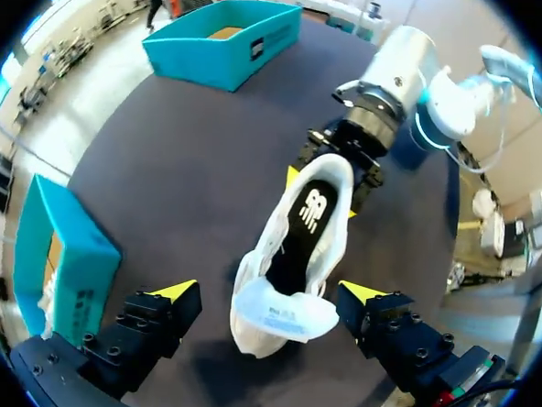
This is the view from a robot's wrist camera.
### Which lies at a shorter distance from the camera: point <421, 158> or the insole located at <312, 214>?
Going with the insole located at <312, 214>.

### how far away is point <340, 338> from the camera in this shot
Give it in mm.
252 mm or so.

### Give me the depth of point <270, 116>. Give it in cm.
36.6 cm, roughly.

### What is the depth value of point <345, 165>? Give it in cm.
Close to 21.0 cm.

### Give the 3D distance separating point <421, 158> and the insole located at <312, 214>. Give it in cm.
34.9 cm

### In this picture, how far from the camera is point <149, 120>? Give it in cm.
Its depth is about 36.1 cm.

